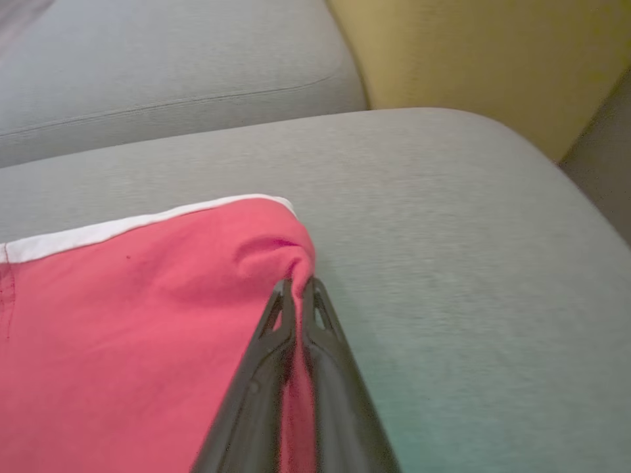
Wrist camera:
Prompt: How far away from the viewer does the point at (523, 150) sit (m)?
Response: 0.310 m.

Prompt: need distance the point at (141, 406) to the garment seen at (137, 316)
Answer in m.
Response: About 0.043 m.

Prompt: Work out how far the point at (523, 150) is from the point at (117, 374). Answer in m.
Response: About 0.356 m, straight-line.

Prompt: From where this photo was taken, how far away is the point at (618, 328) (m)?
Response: Estimated at 0.185 m.

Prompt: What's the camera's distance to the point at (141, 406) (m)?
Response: It's roughly 0.123 m from the lens.

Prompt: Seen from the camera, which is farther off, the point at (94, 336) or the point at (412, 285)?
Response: the point at (412, 285)

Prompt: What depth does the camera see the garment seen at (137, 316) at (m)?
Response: Looks like 0.148 m.

